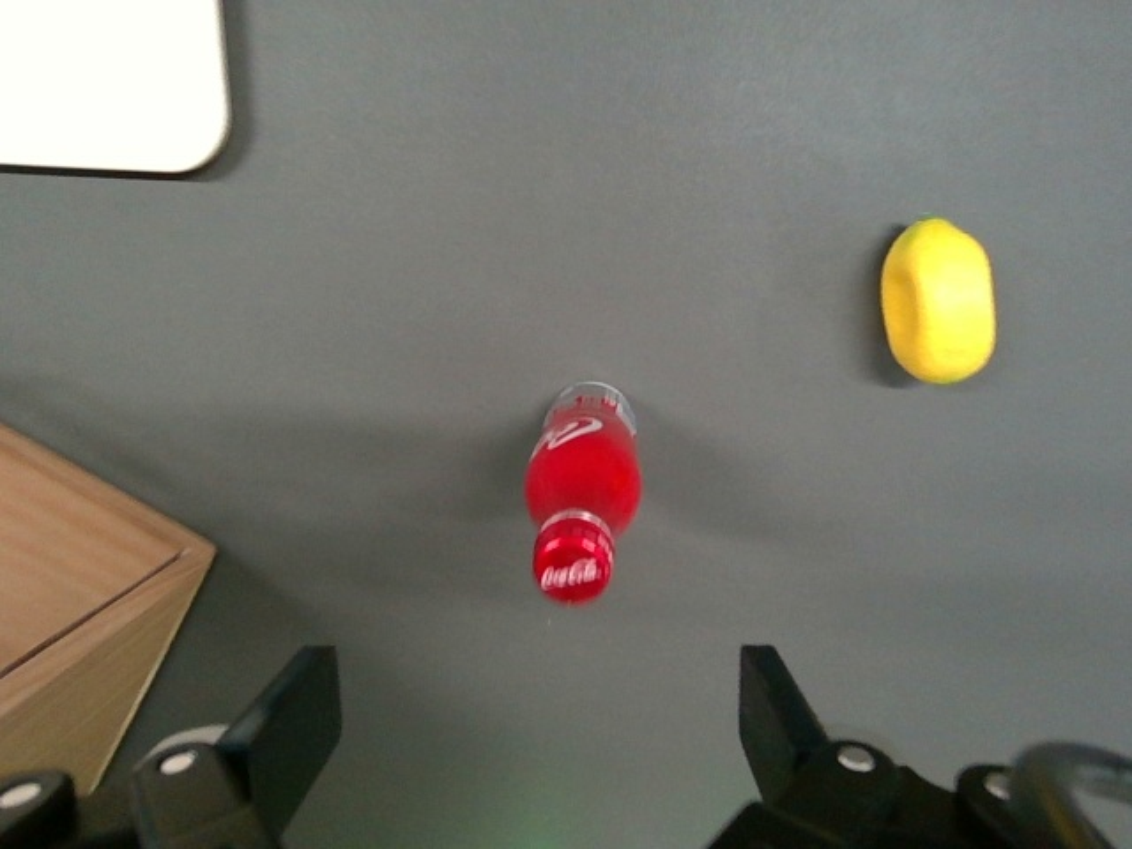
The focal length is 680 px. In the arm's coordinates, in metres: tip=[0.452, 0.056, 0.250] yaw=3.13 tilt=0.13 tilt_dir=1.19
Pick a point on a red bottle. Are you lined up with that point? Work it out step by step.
Red bottle: pixel (584, 473)
Going straight down, the gripper lands at: (559, 513)
Gap right in the picture ~ 0.007 m
Gap up in the picture ~ 0.004 m
Picture right, in the arm's axes = (cos(yaw), sin(yaw)) = (cos(3.13), sin(3.13)) = (-1.000, 0.012)
Picture up, in the arm's axes = (-sin(yaw), cos(yaw)) = (-0.012, -1.000)
Move = gap right * picture right + gap up * picture up = 0.007 * (-1.000, 0.012) + 0.004 * (-0.012, -1.000) = (-0.007, -0.004) m
Goal = tip + move = (0.452, 0.056) + (-0.007, -0.004) = (0.445, 0.052) m
Distance to move = sqrt((-0.007)**2 + (-0.004)**2) = 0.008 m
Lined up (within 0.02 m)? 0.008 < 0.02, so yes
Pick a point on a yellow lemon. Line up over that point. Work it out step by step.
Yellow lemon: pixel (938, 287)
Going straight down, the gripper lands at: (559, 513)
Gap right in the picture ~ 0.178 m
Gap up in the picture ~ 0.070 m
Picture right, in the arm's axes = (cos(yaw), sin(yaw)) = (cos(3.13), sin(3.13)) = (-1.000, 0.012)
Picture up, in the arm's axes = (-sin(yaw), cos(yaw)) = (-0.012, -1.000)
Move = gap right * picture right + gap up * picture up = 0.178 * (-1.000, 0.012) + 0.070 * (-0.012, -1.000) = (-0.179, -0.068) m
Goal = tip + move = (0.452, 0.056) + (-0.179, -0.068) = (0.273, -0.012) m
Distance to move = sqrt((-0.179)**2 + (-0.068)**2) = 0.191 m
Lined up before the move (within 0.02 m)? 0.191 >= 0.02, so no
